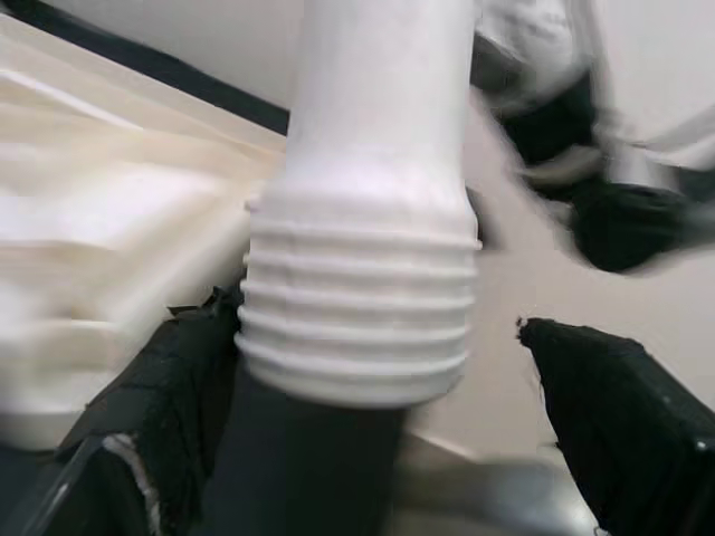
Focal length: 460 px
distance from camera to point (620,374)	72 mm
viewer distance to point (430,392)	78 mm
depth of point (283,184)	80 mm
